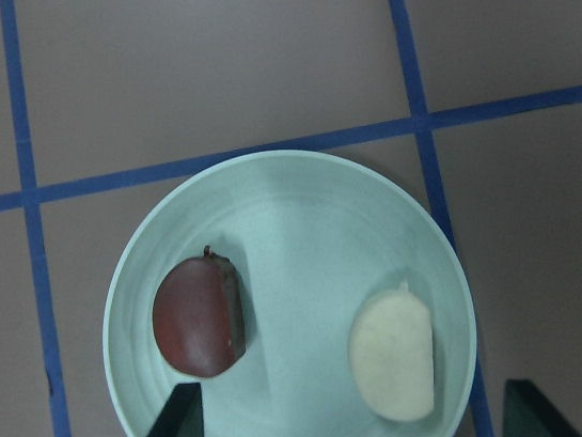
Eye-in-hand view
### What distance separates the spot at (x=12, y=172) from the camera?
30.8 cm

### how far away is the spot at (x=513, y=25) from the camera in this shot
28.4 cm

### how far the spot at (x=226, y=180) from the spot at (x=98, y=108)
9.7 cm

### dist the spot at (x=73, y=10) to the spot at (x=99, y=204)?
12.3 cm

